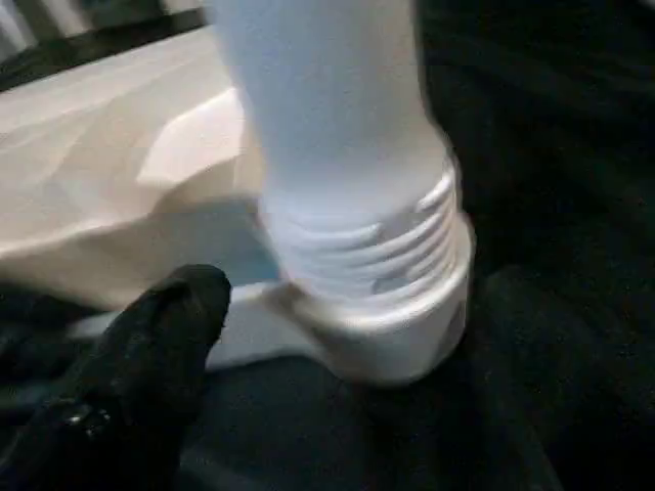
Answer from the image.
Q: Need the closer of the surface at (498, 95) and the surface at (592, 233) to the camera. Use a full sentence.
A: The surface at (498, 95) and the surface at (592, 233) differ in depth, and the closer of them is the surface at (592, 233).
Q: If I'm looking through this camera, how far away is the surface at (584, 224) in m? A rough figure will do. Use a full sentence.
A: The surface at (584, 224) appears at a camera distance of 0.16 metres.
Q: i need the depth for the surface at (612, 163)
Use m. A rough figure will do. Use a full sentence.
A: The surface at (612, 163) has a depth from the camera of 0.19 metres.
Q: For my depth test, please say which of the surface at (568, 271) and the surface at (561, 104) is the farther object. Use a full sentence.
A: In terms of distance to the camera, between the surface at (568, 271) and the surface at (561, 104) the larger belongs to the surface at (561, 104).
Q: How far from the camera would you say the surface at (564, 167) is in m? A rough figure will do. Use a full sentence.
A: The camera sees the surface at (564, 167) at a depth of 0.19 metres.
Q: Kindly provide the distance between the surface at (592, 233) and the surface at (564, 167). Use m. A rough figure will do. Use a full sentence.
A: A straight line from the surface at (592, 233) to the surface at (564, 167) would be 0.05 metres long.
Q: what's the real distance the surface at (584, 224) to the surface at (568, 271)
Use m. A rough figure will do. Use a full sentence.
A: The straight-line distance between the surface at (584, 224) and the surface at (568, 271) is 0.03 metres.
